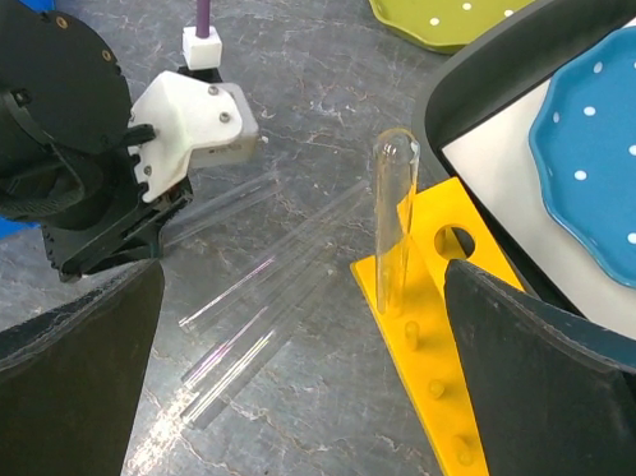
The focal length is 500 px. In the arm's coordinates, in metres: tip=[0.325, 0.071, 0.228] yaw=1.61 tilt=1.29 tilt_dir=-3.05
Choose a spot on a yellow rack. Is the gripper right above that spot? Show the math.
Yellow rack: at (424, 326)
Going straight down, the gripper lands at: (362, 361)
Gap right in the image ≈ 0.043 m
Gap up in the image ≈ 0.019 m
Image right, in the arm's axes = (cos(yaw), sin(yaw)) = (cos(1.61), sin(1.61)) = (-0.039, 0.999)
Image up, in the arm's axes = (-sin(yaw), cos(yaw)) = (-0.999, -0.039)
Move = gap right · image right + gap up · image up = 0.043 · (-0.039, 0.999) + 0.019 · (-0.999, -0.039) = (-0.021, 0.042) m
Goal = tip + move = (0.325, 0.071) + (-0.021, 0.042) = (0.304, 0.113) m
Length of the move = √((-0.021)² + 0.042²) = 0.047 m
Lined up (within 0.02 m)? 0.047 ≥ 0.02, so no
